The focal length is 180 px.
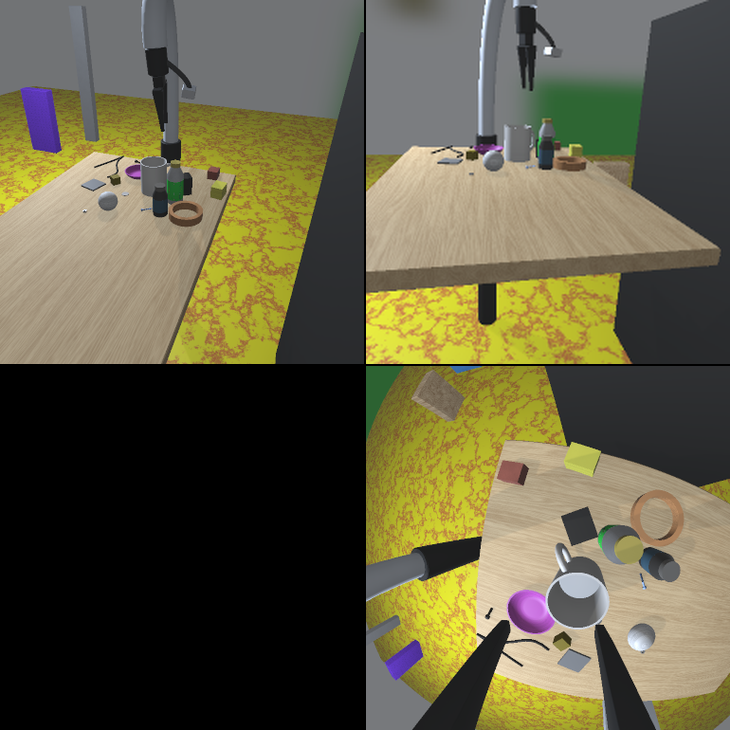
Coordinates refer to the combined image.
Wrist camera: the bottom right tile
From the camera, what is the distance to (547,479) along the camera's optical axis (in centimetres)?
30.7

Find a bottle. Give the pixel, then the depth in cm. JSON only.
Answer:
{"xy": [624, 546], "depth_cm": 17.0}

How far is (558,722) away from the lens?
63.63 inches

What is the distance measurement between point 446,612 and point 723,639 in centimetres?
211.0

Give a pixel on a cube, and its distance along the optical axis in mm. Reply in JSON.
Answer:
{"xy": [562, 641], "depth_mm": 319}

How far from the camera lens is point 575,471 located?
29.5cm

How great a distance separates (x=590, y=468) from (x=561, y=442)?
110.5cm

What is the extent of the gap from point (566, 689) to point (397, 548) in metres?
2.363

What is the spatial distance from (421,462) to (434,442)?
0.850 feet

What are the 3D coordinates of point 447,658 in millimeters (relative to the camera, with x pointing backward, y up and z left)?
(-1775, -1428, 1380)

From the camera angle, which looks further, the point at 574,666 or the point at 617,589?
the point at 574,666

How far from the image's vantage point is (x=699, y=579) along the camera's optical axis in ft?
0.879

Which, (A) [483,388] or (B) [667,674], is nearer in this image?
(B) [667,674]

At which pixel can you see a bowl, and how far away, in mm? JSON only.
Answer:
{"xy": [529, 612], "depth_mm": 348}

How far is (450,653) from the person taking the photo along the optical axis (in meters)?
1.730

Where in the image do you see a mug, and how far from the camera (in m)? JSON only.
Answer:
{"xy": [576, 591], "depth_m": 0.321}

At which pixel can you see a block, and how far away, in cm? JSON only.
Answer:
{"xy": [579, 526], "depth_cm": 24.7}

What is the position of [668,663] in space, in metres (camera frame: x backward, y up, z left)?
(-0.305, -0.299, -0.295)

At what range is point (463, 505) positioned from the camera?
4.522 ft

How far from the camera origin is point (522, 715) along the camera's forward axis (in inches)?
67.37

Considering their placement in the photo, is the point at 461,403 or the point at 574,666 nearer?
the point at 574,666

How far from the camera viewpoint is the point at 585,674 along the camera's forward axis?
0.352m
